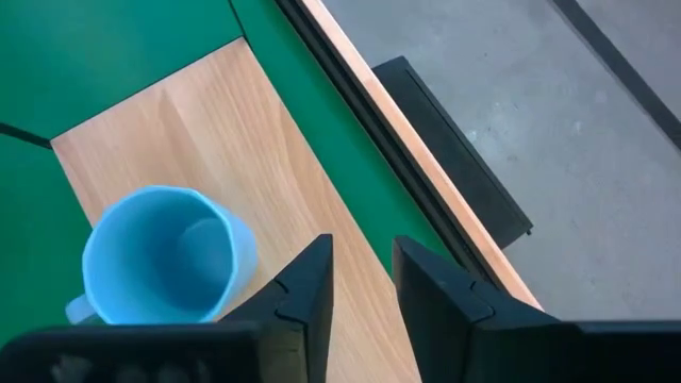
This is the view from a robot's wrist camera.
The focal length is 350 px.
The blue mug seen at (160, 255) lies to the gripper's left.
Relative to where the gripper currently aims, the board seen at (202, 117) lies 13.3 centimeters left and 1.1 centimeters up.
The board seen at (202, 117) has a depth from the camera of 30.6 centimeters.
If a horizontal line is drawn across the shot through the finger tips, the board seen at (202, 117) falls above it.
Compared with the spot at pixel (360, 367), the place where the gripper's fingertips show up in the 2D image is higher.
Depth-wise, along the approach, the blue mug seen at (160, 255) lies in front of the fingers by 13.0 centimeters.
